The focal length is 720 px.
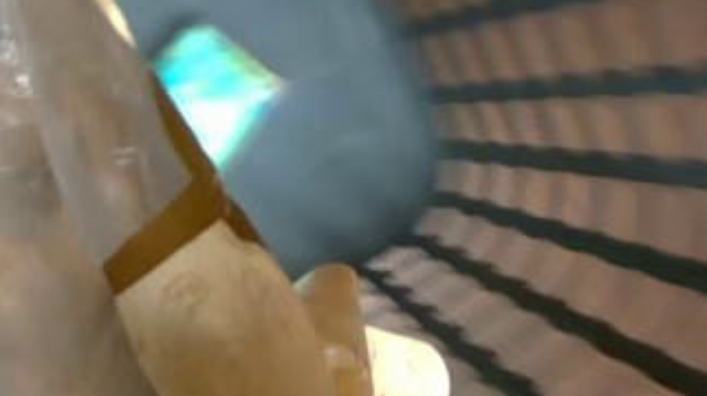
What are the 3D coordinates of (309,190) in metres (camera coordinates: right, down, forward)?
(-0.023, -0.004, 0.366)

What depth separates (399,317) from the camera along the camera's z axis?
32.1 cm

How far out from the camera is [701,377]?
0.228m

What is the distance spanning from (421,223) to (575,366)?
13.5cm

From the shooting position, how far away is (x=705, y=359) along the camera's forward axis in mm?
231

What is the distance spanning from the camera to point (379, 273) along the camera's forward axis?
363 millimetres

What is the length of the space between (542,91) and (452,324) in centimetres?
10.1

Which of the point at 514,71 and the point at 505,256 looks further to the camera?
the point at 505,256

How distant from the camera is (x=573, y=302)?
27.7 cm

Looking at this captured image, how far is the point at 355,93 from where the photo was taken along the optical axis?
14.48 inches

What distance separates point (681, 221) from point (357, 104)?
0.552 ft

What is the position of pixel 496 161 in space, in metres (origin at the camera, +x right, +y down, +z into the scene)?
(0.065, -0.017, 0.339)

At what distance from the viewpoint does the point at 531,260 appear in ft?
1.006

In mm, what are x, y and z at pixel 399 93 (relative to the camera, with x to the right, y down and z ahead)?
(23, -55, 373)

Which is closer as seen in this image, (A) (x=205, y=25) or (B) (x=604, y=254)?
(B) (x=604, y=254)

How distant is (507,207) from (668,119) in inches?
3.92

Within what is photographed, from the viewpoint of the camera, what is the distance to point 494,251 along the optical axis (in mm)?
325

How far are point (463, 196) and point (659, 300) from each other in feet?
0.402

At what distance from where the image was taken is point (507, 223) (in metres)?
0.328

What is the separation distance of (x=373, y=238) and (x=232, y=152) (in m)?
0.086
